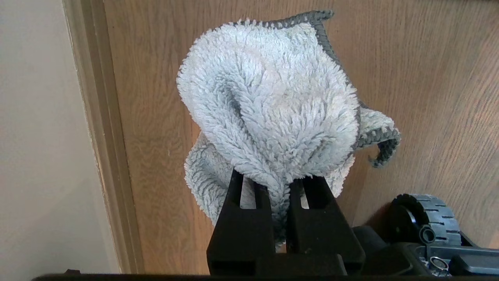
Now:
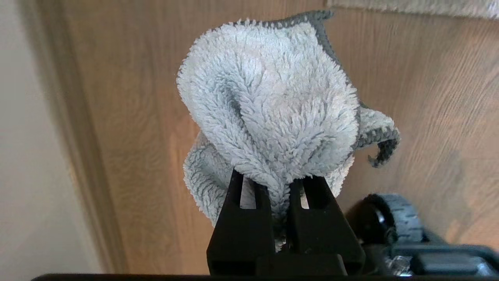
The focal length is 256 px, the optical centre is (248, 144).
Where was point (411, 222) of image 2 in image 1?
[448, 224]
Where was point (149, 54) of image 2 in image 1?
[178, 38]
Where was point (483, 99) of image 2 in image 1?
out of view
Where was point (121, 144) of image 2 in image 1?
[145, 130]
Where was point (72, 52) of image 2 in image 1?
[106, 35]
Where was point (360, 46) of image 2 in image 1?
[390, 33]
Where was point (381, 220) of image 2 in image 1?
[413, 221]
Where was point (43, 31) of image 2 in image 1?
[82, 10]
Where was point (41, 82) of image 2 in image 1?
[76, 59]
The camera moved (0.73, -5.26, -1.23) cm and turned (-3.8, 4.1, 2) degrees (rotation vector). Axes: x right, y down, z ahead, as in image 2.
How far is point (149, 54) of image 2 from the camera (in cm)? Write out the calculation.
In image 1: (178, 38)
Lens distortion: small
With the camera's turn undone = (178, 38) rotated by (3.8, -4.1, -2) degrees = (151, 18)
Disparity in y = 18 - 54 = -36 px
Pixels from centre = 18 - 144 = -126 px
Depth = (focal length * move down - pixels from centre * move ahead) / disparity = (256 * (-5.26) - (-126) * (-1.23)) / (-36) = (-1346.56 - 154.98) / (-36) = -1501.54 / (-36) = 41.7 cm
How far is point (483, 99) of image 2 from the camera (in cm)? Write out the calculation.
In image 1: out of view, so can't triangulate
Depth ~ 49.4 cm
